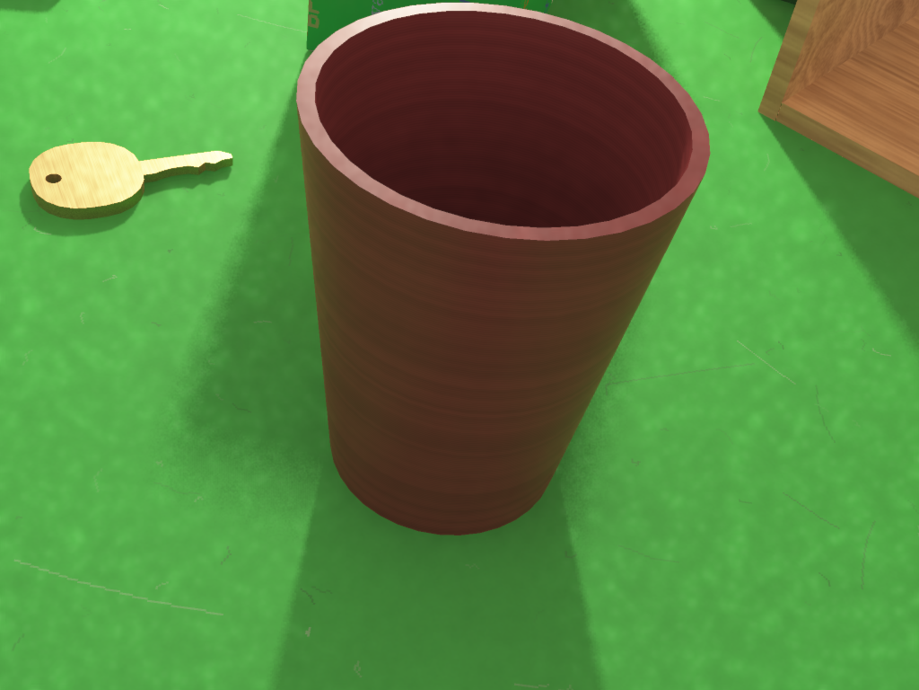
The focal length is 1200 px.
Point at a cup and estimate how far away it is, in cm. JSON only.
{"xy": [463, 302], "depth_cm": 18.9}
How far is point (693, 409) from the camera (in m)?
0.280
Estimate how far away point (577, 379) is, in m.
0.214
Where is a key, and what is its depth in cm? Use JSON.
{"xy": [105, 177], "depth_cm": 30.7}
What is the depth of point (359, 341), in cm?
20.9
